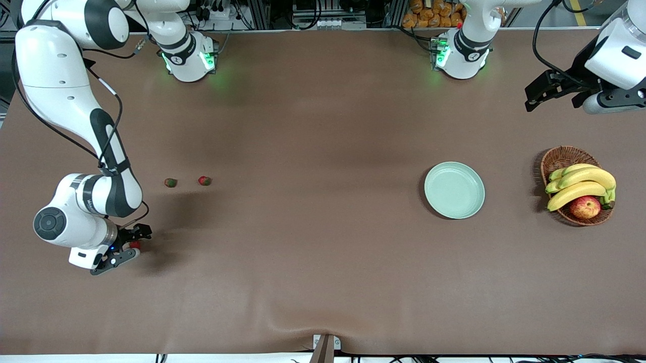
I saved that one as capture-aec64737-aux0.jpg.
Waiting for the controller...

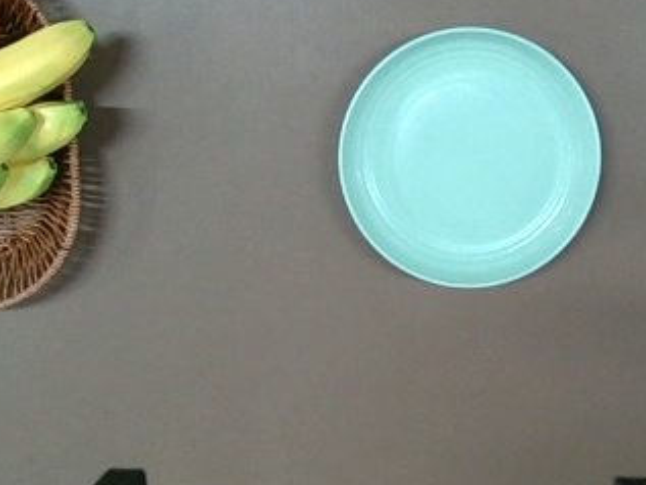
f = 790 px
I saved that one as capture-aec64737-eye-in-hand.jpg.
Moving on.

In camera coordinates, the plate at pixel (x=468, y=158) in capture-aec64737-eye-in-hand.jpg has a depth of 24.0 inches.
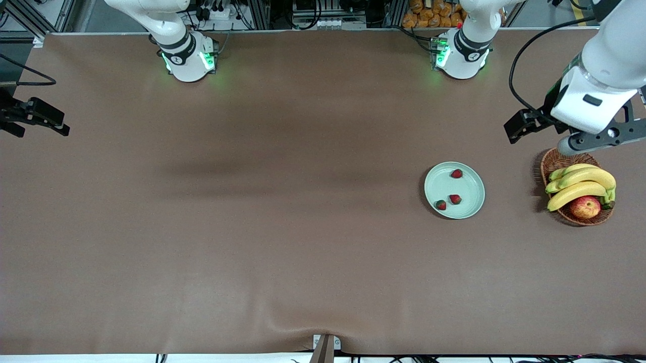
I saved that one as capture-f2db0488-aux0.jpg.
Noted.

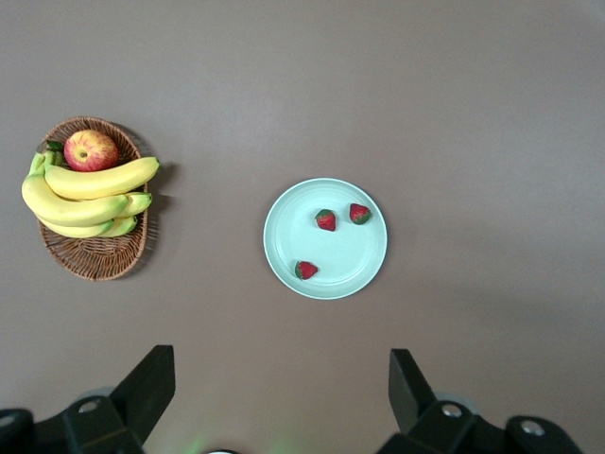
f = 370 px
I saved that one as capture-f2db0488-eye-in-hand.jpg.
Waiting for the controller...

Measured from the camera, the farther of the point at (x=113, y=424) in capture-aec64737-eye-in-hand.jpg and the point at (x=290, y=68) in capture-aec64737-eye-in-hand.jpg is the point at (x=113, y=424) in capture-aec64737-eye-in-hand.jpg.
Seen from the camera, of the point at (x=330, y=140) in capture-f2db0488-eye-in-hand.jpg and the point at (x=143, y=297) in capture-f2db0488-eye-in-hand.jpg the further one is the point at (x=143, y=297) in capture-f2db0488-eye-in-hand.jpg.
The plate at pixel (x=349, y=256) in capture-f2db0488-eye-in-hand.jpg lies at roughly 24.0 inches from the camera.
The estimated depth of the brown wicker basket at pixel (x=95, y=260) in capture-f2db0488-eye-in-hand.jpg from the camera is 26.1 inches.
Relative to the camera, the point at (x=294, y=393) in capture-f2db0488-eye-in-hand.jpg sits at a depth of 26.4 inches.
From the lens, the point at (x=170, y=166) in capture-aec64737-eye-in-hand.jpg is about 25.9 inches away.
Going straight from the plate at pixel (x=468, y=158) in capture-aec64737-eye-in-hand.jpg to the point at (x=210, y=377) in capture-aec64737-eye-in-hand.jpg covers 11.3 inches.
